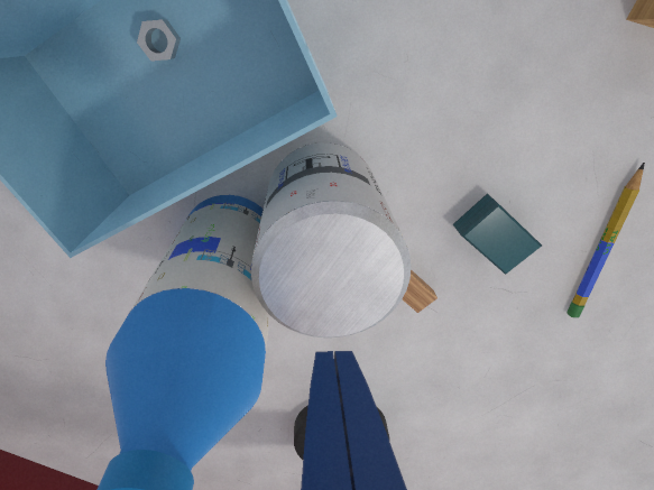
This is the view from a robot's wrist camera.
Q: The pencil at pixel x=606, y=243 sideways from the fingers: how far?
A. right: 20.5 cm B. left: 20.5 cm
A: A
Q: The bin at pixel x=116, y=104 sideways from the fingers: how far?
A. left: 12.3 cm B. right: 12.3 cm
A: A
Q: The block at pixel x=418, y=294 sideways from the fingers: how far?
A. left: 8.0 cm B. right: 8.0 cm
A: B
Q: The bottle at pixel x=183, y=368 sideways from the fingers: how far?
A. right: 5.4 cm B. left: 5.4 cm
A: B
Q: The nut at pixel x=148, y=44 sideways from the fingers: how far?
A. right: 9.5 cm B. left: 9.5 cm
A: B
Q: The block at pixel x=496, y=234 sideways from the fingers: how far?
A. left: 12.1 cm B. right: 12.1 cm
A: B
